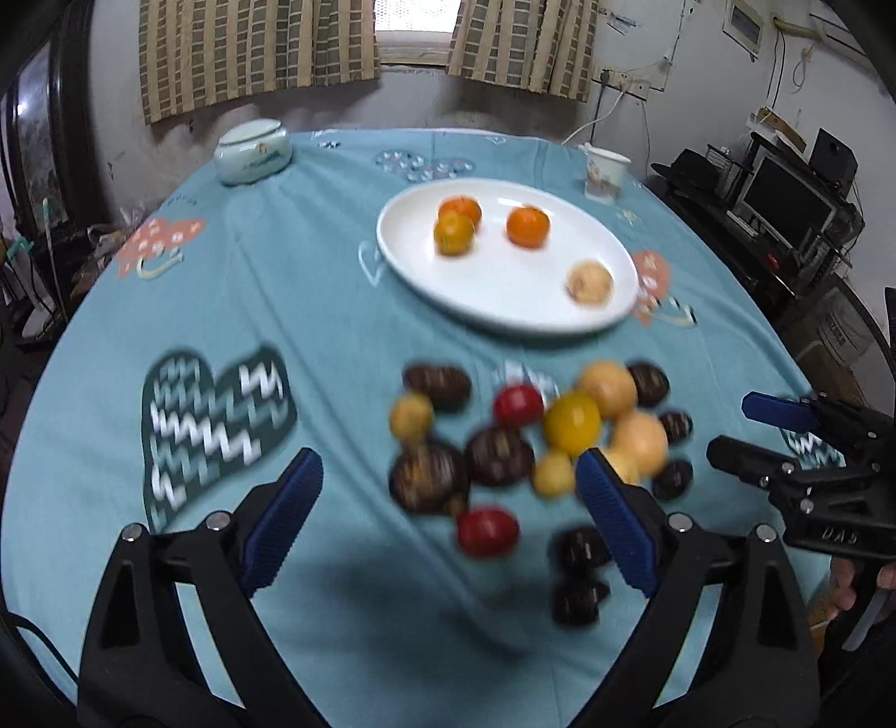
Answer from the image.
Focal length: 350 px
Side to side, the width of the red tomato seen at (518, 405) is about 3 centimetres.
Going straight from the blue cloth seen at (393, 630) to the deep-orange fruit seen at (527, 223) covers 35 centimetres.
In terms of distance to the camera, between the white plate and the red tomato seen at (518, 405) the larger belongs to the white plate.
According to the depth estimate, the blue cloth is 13 centimetres from the camera.
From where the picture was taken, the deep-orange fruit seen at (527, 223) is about 32 centimetres away.
